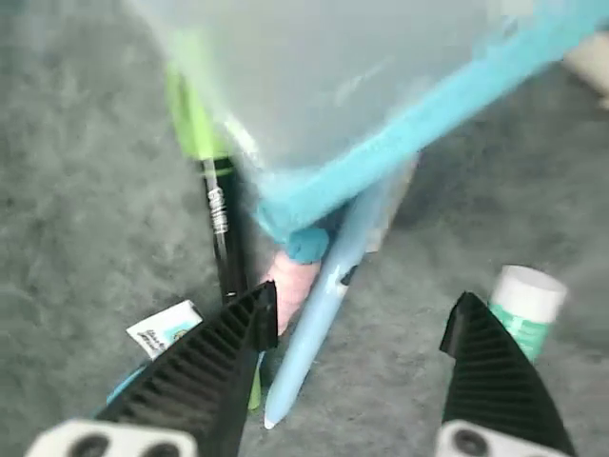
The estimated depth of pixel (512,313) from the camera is 5.6 in.
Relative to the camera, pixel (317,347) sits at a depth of 6.5 in.
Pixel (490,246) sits 6.0 in from the camera.
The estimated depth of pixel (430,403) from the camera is 6.9 in.
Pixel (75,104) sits 5.5 in from the camera.
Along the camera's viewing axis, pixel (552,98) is 5.3 in out.
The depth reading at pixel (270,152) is 5.6 in.
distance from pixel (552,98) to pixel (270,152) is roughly 3.6 in
